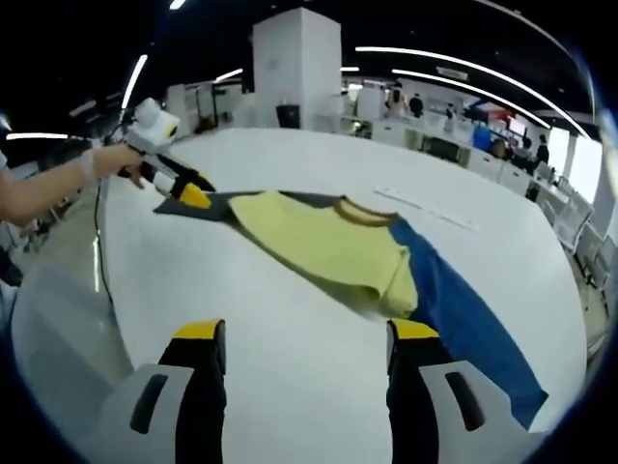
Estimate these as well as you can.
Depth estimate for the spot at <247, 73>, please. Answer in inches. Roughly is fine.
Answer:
approx. 104 in
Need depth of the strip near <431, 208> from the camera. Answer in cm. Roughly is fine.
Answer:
approx. 41 cm
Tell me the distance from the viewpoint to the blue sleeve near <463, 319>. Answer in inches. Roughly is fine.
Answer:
approx. 7 in
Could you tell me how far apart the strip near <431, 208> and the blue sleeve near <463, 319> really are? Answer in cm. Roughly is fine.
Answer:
approx. 30 cm
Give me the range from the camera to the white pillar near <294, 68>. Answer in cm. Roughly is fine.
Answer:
approx. 217 cm
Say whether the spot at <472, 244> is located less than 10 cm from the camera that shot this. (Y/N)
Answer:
N
